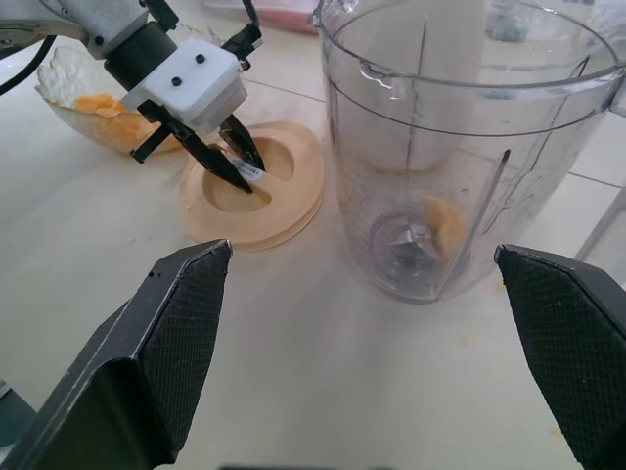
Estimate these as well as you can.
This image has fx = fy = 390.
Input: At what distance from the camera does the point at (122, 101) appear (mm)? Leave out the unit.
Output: 241
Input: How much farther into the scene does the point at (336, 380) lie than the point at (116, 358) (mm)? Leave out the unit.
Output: 177
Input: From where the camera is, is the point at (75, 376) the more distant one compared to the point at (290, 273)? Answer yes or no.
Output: No
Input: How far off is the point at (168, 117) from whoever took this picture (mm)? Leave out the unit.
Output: 254
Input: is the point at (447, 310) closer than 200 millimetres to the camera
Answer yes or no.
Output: No
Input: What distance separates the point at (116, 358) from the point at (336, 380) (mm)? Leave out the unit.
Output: 195
